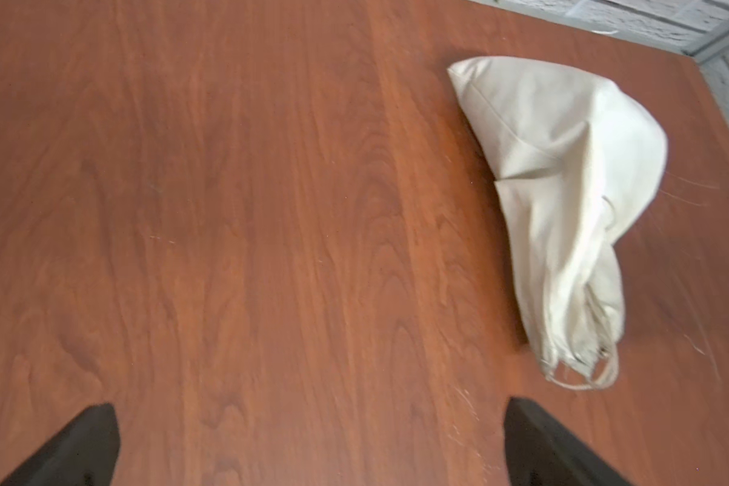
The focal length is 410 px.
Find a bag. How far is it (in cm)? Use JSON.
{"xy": [574, 145], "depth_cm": 32.3}
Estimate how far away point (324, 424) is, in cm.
27.5
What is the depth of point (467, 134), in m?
0.42
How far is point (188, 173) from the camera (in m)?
0.31
